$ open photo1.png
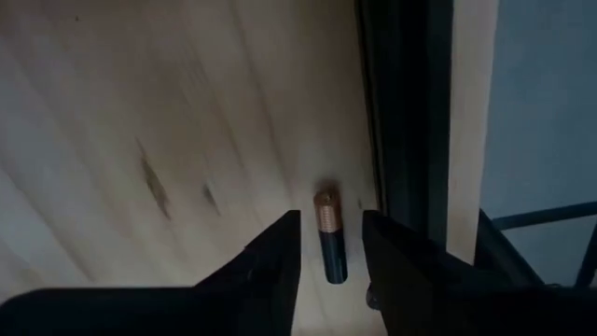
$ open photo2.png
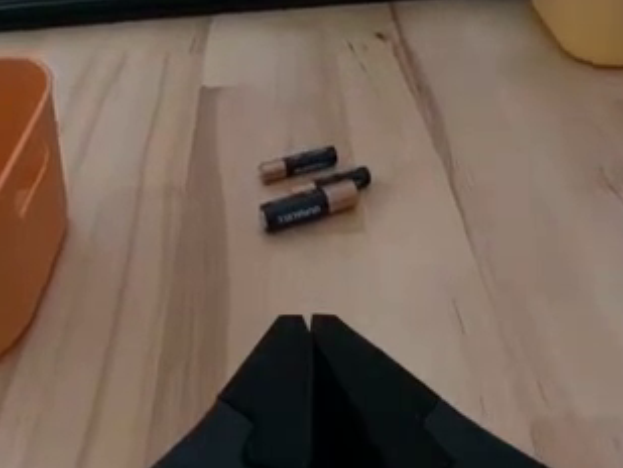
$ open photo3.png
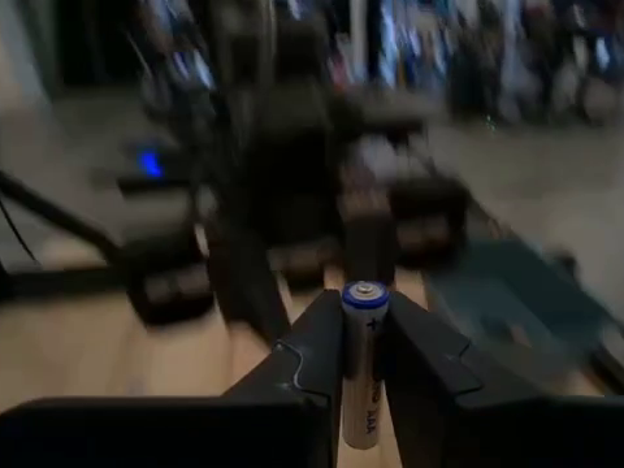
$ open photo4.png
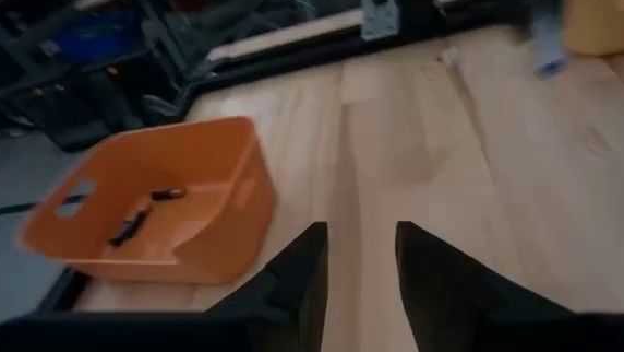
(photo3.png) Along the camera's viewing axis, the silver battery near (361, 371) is 93 mm out.
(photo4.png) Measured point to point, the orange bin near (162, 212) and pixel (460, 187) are 310 mm apart.
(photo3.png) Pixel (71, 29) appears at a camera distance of 4800 mm.
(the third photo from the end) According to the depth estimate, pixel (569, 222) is 321 mm from the camera.
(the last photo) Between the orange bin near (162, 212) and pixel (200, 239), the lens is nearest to pixel (200, 239).
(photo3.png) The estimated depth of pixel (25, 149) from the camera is 3783 mm.
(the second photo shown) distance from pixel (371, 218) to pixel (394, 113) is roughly 97 mm
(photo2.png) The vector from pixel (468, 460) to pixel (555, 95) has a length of 381 mm.
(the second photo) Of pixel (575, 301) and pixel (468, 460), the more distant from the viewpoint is pixel (575, 301).
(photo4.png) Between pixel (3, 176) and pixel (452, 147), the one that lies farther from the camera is pixel (3, 176).
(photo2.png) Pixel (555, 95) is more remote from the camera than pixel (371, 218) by 79 mm.
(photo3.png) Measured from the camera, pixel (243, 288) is 200 mm away.
